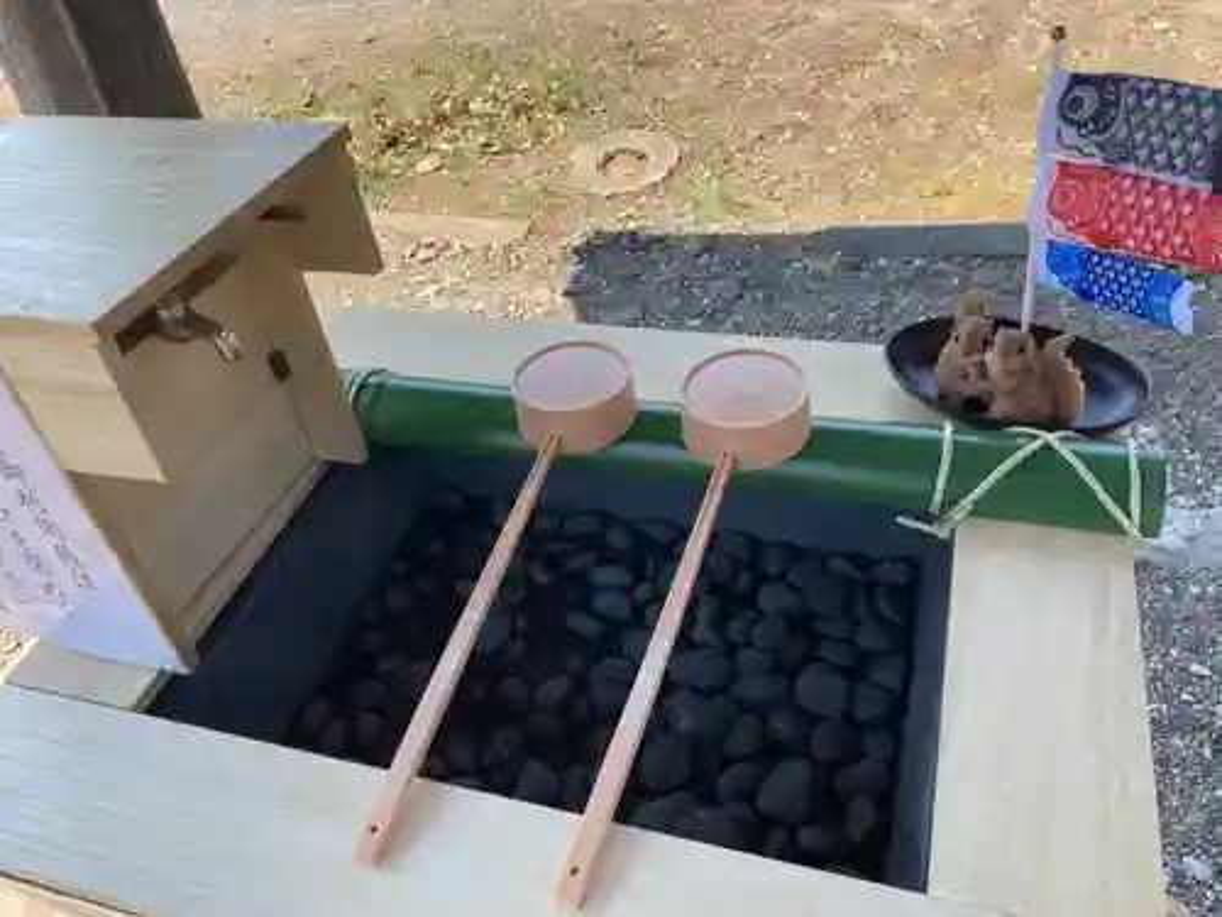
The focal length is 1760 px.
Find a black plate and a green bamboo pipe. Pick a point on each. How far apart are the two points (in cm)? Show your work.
Black plate: at (1091, 358), depth ≈ 138.6 cm
Green bamboo pipe: at (810, 473), depth ≈ 133.4 cm
Gap across the image ≈ 24.5 cm
Depth gap = 138.6 − 133.4 = 5.2 cm
Total distance = √(gap across the image² + depth gap²) = √(24.5² + 5.2²) = 25.0 cm
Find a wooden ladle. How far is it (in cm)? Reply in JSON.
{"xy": [727, 438], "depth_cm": 127.3}
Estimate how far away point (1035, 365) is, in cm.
130.7
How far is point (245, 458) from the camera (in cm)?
136.7
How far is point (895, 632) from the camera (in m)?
1.411
